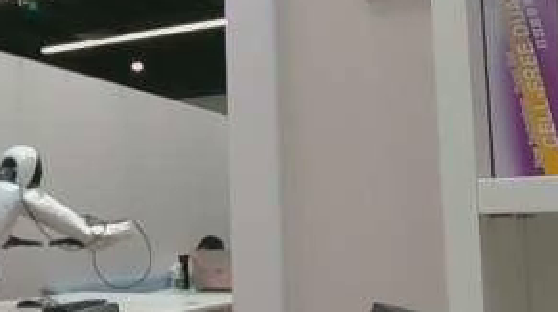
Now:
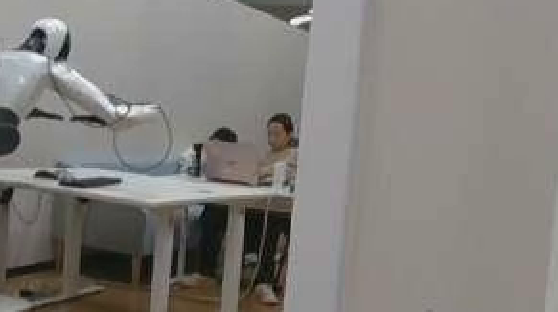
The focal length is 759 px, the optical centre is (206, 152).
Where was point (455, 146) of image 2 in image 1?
[381, 226]
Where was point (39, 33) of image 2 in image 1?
[10, 162]
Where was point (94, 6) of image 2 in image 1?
[68, 130]
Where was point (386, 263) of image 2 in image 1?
out of view
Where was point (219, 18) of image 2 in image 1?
[193, 128]
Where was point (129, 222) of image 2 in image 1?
out of view
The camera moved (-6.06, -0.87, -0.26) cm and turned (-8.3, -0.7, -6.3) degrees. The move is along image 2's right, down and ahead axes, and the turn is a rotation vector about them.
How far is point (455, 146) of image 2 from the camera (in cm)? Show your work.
In image 1: (381, 226)
Lens distortion: small
Corrected for the turn = (381, 226) rotated by (8.3, 0.7, 6.3) degrees = (387, 135)
Shift in x = 387 - 455 = -68 px
Pixels from centre = 387 - 206 = 181 px
Depth = (focal length * move right - pixels from centre * move ahead) / shift = (759 * (-6.06) - 181 * (-0.26)) / (-68) = (-4599.54 - (-47.06)) / (-68) = -4552.48 / (-68) = 66.9 cm
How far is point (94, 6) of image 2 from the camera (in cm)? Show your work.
In image 1: (68, 130)
Lens distortion: small
Corrected for the turn = (68, 130) rotated by (8.3, 0.7, 6.3) degrees = (85, 4)
Shift in x = 85 - 94 = -9 px, too small to triangulate
Depth by eye ≈ 456.0 cm
